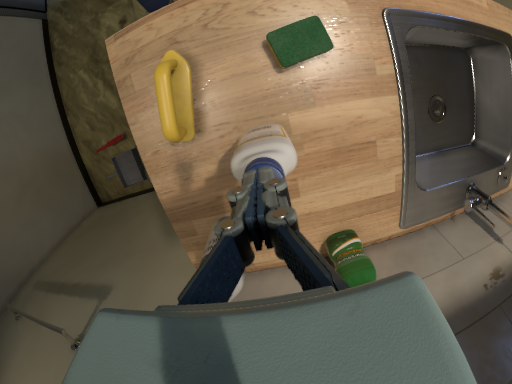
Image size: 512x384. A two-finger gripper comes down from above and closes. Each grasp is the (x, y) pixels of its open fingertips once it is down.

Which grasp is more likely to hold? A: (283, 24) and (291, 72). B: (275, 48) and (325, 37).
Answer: A

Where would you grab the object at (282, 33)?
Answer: [[286, 22], [309, 65]]

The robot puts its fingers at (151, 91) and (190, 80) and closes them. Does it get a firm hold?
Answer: Yes

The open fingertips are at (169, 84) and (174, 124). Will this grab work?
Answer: No

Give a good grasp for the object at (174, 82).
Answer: [[152, 104], [195, 121]]

